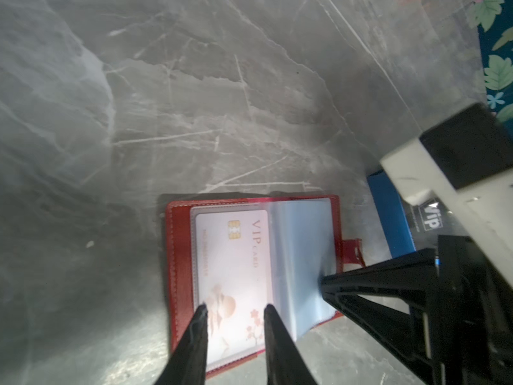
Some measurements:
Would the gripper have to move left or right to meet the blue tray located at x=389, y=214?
Right

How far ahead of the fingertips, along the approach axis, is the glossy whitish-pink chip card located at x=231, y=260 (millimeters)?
Roughly 50 millimeters

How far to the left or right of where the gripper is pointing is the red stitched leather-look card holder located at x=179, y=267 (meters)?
Left 0.039 meters

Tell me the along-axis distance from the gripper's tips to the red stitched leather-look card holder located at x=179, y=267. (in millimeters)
Roughly 37 millimeters

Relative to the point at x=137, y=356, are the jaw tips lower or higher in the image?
Higher

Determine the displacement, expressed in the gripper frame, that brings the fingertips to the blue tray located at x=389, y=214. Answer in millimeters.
Right 159 millimeters, down 36 millimeters, forward 134 millimeters

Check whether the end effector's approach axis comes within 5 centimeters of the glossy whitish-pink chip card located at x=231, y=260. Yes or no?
Yes

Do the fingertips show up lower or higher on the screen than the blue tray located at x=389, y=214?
Lower

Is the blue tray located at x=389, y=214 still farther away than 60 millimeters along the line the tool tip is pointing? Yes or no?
Yes

